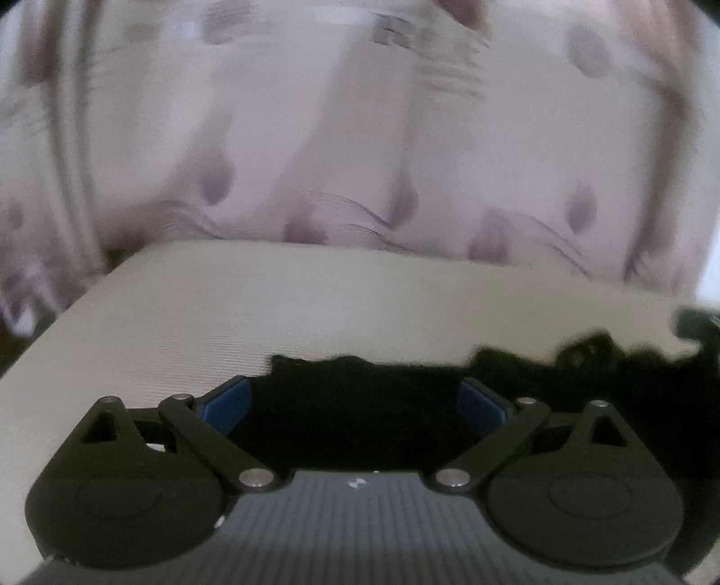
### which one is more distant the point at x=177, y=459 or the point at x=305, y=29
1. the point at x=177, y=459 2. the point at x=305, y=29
2

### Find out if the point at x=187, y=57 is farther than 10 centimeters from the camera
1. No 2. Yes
2

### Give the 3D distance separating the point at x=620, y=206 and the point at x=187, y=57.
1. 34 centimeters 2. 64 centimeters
2

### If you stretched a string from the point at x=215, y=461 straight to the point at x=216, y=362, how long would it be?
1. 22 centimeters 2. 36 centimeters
1

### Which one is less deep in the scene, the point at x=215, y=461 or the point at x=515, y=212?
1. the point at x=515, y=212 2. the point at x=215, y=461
2

